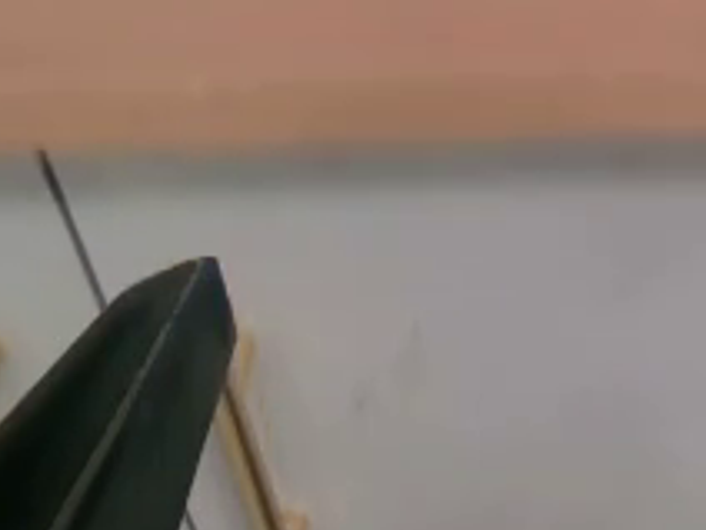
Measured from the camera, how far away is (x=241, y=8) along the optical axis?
30.9 cm

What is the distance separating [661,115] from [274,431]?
0.168 meters

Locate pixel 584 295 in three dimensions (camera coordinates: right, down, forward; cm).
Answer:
(6.7, 0.8, 30.3)

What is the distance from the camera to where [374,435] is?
1.167 ft

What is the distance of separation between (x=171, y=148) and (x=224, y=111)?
15 millimetres

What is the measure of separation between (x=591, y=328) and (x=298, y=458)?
0.113m

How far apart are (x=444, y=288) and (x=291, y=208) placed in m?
0.049

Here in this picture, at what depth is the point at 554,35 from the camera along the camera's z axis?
0.282 meters

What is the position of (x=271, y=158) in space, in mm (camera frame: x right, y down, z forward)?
(-18, -26, 280)

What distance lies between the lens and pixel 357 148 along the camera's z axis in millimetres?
269

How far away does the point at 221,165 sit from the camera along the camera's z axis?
0.284m

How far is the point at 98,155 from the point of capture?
0.911 ft

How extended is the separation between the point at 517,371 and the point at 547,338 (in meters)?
0.018

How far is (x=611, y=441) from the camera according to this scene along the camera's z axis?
0.348 m

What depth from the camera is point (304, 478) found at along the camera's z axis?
37.5 centimetres

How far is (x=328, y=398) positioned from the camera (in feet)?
1.129

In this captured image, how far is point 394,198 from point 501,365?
71 mm

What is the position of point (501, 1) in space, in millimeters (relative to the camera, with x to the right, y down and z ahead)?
(42, -73, 300)
